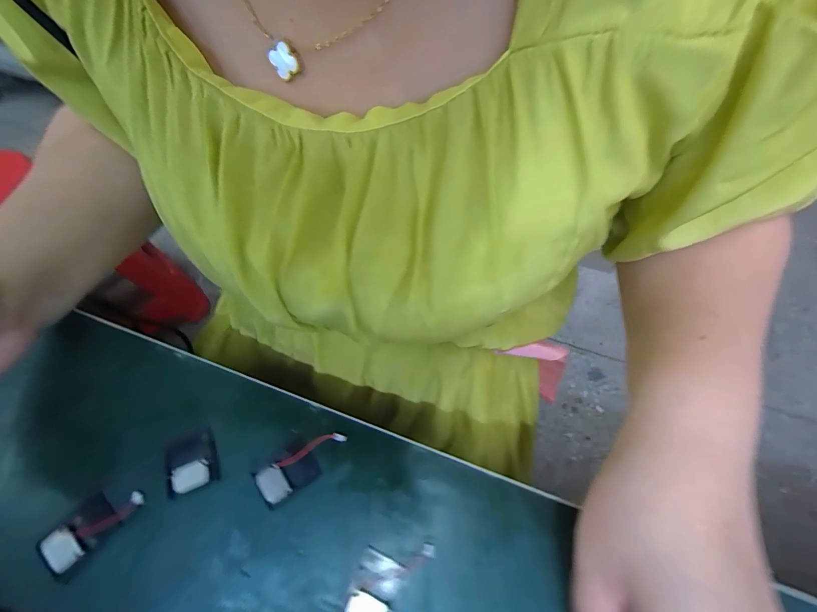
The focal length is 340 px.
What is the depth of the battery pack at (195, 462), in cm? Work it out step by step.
Opposite edges: (165, 470), (218, 453)
Physical span ≈ 3.1 cm
Apparent span = √((218 − 165)² + (470 − 453)²) = 56 px
Depth = focal length × physical span / apparent span = 340 × 3.1 / 56 = 18.8 cm
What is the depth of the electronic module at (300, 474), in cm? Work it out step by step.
Opposite edges: (263, 500), (345, 435)
Physical span ≈ 5.9 cm
Apparent span = √((345 − 263)² + (500 − 435)²) = 105 px
Depth = focal length × physical span / apparent span = 340 × 5.9 / 105 = 19.1 cm
